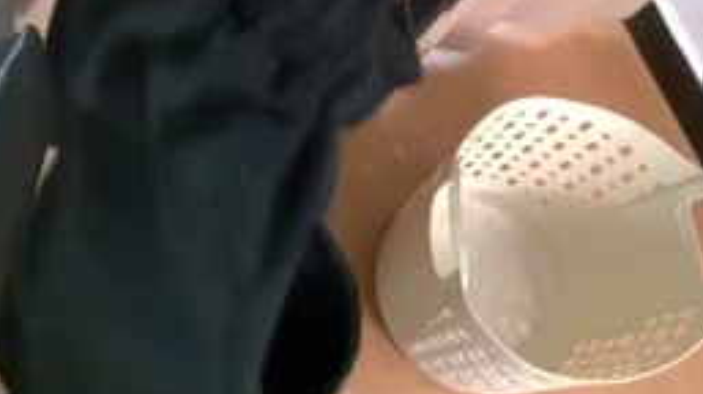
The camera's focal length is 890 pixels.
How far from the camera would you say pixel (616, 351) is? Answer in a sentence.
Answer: The distance between the camera and pixel (616, 351) comes out to 1.29m.
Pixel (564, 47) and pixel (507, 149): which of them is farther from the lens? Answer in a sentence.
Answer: Between pixel (564, 47) and pixel (507, 149), the object deeper in the scene is pixel (564, 47).
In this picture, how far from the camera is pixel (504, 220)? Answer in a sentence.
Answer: Measured from the camera, pixel (504, 220) is 1.47m away.
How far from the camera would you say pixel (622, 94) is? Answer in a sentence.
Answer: From the viewpoint of this photo, pixel (622, 94) is 1.68m away.
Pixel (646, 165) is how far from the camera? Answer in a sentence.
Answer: Along the camera's viewing axis, pixel (646, 165) is 1.28m out.
